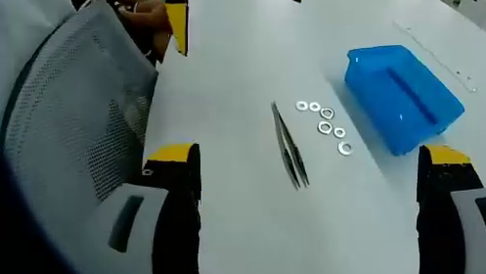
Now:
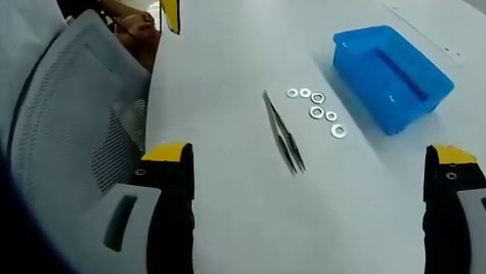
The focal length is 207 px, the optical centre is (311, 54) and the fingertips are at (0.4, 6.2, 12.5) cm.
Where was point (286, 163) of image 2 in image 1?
[290, 177]
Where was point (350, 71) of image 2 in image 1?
[361, 89]
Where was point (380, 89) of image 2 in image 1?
[390, 108]
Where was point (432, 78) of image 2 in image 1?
[443, 101]
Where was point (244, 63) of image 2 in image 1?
[255, 72]
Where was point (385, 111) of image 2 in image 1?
[394, 131]
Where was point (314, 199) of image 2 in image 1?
[316, 214]
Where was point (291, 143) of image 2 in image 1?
[297, 156]
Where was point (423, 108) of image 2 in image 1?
[432, 130]
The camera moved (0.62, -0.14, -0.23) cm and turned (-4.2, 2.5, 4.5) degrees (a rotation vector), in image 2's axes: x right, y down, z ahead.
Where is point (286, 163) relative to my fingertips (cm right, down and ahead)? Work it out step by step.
Same point in image 1: (290, 177)
Lens distortion: too large to triangulate
Depth: about 20.0 cm
Right of the camera: about -2.8 cm
Down from the camera: about 11.8 cm
From the fingertips = (right, down, depth) - fingertips = (-2.8, 11.8, 20.0) - (0.4, 6.2, 12.5) = (-3.2, 5.6, 7.5) cm
Between the fingers? no
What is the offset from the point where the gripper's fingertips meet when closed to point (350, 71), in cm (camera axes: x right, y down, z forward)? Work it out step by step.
Same point in image 1: (361, 89)
Lens distortion: small
Without the rotation = (361, 89) rotated by (4.2, -2.5, -4.5) degrees = (353, 70)
Shift in x = 353 - 350 = 3 px, too small to triangulate
Depth: about 29.3 cm
Right of the camera = (x - centre x) * depth / focal length = (350 - 311) * 29.3 / 207 = 5.5 cm
Down from the camera = (y - centre y) * depth / focal length = (71 - 54) * 29.3 / 207 = 2.4 cm
From the fingertips = (right, down, depth) - fingertips = (5.5, 2.4, 29.3) - (0.4, 6.2, 12.5) = (5.1, -3.8, 16.8) cm
Between the fingers? no
